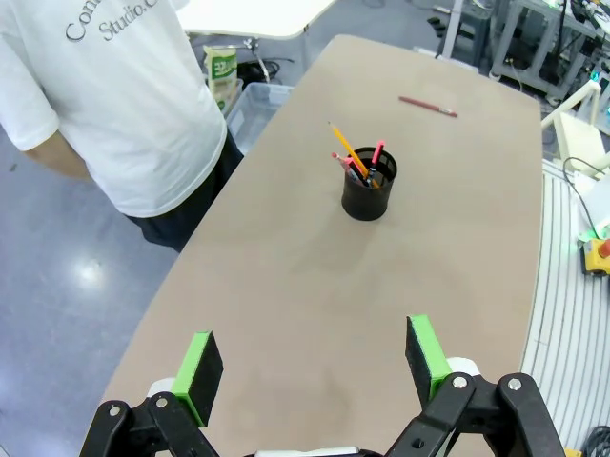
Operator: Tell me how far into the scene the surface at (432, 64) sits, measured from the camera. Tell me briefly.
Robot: It's roughly 80.4 centimeters from the lens.
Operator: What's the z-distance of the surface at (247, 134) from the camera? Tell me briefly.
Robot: The depth is 190.2 centimeters.
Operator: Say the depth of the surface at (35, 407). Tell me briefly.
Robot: The camera is 125.3 centimeters from the surface at (35, 407).
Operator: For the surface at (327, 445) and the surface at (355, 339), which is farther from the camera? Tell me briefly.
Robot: I'd go with the surface at (355, 339).
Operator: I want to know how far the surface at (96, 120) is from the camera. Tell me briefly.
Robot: Around 52.2 centimeters.
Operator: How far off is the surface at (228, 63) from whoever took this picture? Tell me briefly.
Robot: Around 172.9 centimeters.
